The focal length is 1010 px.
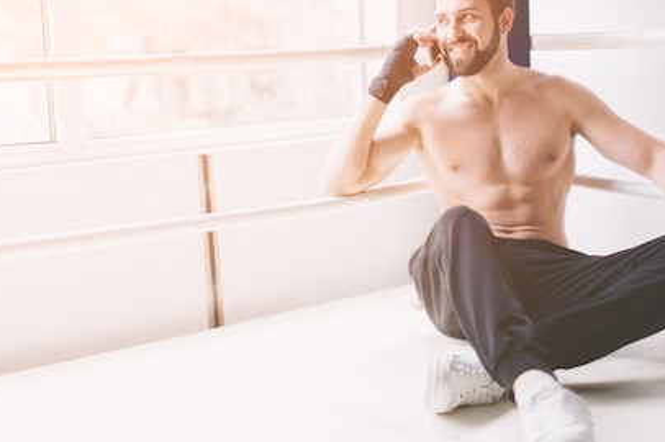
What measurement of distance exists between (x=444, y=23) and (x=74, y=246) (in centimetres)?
83

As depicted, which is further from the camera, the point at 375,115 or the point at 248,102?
the point at 248,102

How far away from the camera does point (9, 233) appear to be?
6.89 ft

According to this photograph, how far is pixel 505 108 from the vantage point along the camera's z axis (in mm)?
2016

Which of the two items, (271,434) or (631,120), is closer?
(271,434)

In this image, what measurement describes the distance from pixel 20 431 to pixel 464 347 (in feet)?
2.82

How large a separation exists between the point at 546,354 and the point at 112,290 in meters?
1.07

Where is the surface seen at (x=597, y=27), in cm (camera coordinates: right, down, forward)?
(67, -49, 254)

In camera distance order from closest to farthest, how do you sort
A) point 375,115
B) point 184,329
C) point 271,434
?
point 271,434
point 375,115
point 184,329

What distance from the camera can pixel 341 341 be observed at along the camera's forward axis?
84.5 inches

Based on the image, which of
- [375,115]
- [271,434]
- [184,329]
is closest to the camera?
[271,434]

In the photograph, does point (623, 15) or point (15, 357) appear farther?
point (623, 15)

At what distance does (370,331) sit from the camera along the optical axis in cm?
222

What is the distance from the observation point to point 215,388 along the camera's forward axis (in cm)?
185

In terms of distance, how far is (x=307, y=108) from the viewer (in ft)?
9.11

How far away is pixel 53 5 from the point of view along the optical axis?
2.20 m

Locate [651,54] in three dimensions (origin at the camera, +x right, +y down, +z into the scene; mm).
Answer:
(766, -400, 2429)

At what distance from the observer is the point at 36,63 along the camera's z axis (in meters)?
1.66

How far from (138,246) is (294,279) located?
0.44 metres

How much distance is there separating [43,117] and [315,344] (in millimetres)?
809

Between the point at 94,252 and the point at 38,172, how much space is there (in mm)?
216

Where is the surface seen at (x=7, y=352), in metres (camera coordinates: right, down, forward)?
(-0.68, 0.27, 2.09)

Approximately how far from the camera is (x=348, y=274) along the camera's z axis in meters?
2.66
